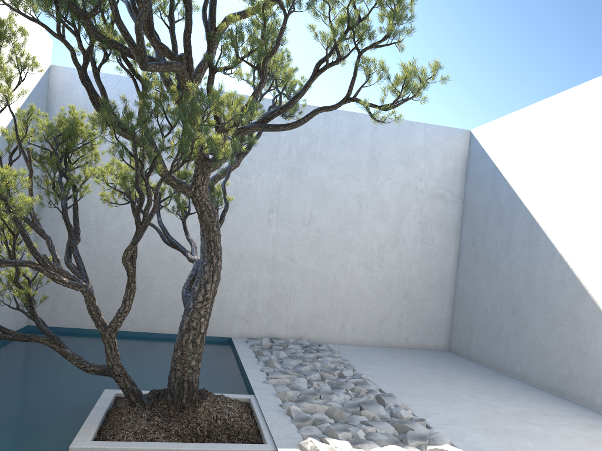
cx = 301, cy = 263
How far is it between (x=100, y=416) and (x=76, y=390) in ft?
2.29

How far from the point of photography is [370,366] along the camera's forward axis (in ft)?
16.5

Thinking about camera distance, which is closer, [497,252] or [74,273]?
[74,273]

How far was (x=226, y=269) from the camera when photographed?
589 cm

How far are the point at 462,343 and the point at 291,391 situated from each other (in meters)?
3.20

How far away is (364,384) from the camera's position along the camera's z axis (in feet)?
13.5

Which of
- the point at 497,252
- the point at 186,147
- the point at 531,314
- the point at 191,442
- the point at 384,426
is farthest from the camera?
the point at 497,252

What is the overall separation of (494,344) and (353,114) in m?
3.06

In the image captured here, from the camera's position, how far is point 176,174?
3.61 metres

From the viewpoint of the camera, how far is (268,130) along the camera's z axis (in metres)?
2.37

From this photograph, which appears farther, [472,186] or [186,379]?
[472,186]

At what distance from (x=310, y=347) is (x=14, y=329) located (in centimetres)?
298

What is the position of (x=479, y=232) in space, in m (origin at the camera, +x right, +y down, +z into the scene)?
(2.07, -0.36, 6.03)

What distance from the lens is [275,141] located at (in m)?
5.96

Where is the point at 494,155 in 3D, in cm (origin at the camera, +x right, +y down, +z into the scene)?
(218, -122, 587)

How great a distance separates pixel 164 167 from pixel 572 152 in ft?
12.0

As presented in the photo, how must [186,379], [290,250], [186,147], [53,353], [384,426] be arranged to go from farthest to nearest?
1. [290,250]
2. [53,353]
3. [384,426]
4. [186,379]
5. [186,147]

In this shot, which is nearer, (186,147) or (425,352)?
(186,147)

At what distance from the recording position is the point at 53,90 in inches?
215

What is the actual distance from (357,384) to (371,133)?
328 cm

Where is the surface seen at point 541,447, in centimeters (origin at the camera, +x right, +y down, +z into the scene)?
(144, 110, 310)

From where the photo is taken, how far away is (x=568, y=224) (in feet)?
15.1

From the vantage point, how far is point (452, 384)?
456 centimetres
